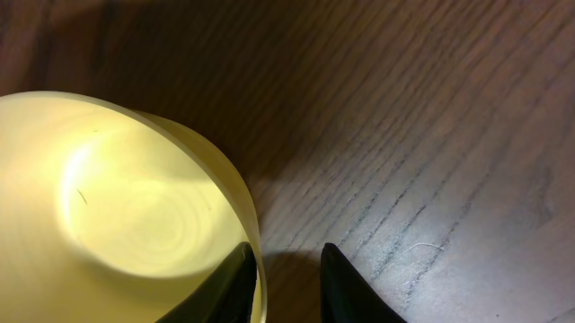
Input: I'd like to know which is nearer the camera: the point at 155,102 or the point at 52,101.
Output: The point at 52,101
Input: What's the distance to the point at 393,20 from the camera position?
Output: Approximately 10.6 cm
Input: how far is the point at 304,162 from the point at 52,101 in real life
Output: Approximately 8.9 cm
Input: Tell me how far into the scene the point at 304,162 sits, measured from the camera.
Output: Approximately 12.2 cm
